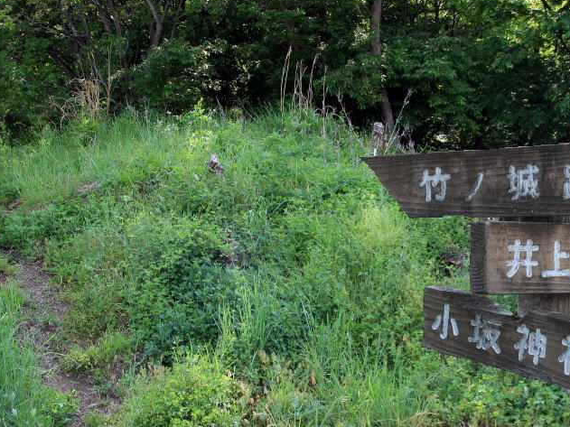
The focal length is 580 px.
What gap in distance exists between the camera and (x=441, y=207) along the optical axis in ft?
7.86

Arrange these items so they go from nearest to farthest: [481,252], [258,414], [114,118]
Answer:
1. [481,252]
2. [258,414]
3. [114,118]

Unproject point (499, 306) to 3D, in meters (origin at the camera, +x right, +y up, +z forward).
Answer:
(0.83, -0.36, 2.24)

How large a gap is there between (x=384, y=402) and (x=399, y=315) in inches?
32.7

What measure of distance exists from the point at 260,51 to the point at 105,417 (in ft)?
23.9

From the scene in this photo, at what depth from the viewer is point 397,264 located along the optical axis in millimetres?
4275

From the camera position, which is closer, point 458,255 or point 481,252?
point 481,252

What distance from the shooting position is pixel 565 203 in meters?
2.10

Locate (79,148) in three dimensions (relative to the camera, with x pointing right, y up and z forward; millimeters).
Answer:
(-2461, 773, 7083)

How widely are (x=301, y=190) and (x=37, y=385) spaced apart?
112 inches

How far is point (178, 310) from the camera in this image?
4.01m

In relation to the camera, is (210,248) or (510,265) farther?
(210,248)

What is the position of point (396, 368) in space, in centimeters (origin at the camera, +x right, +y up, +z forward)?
(66, -93, 344)

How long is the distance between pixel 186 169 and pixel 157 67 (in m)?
3.77

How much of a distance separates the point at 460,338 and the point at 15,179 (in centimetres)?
556

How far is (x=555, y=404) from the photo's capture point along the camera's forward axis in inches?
122

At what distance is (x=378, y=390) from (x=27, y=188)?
14.8 feet

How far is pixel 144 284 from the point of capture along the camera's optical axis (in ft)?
13.8

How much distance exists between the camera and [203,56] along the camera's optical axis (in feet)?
30.1

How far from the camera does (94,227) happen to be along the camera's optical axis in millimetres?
5144

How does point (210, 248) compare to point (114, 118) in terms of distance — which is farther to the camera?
point (114, 118)

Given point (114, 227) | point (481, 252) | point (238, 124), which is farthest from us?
point (238, 124)

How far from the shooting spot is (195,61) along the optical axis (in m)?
9.00
